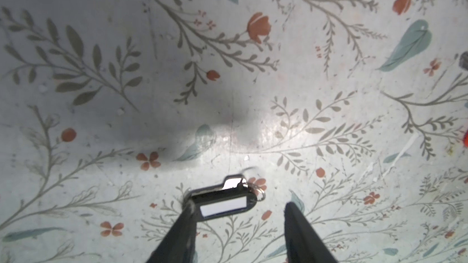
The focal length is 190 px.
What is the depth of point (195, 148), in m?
0.108
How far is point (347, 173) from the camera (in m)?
0.139
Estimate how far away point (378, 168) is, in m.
0.143
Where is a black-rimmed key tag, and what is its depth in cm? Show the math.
Location: (229, 198)
Edges: (216, 185), (224, 216)
Apparent size = √((224 - 216)² + (216 - 185)²) = 32 px
True size ≈ 2.2 cm
Distance from the camera = focal length · true size / apparent size = 190 · 2.2 / 32 = 13.1 cm
